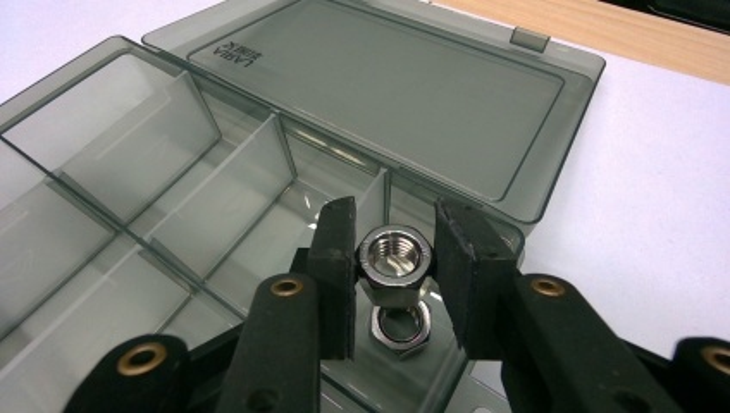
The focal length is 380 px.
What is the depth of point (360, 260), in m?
0.089
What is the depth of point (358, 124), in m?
0.183
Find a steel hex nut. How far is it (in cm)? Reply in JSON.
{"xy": [393, 255], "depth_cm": 9.4}
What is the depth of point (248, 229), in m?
0.160
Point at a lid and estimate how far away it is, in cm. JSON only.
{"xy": [450, 93], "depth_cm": 19.6}
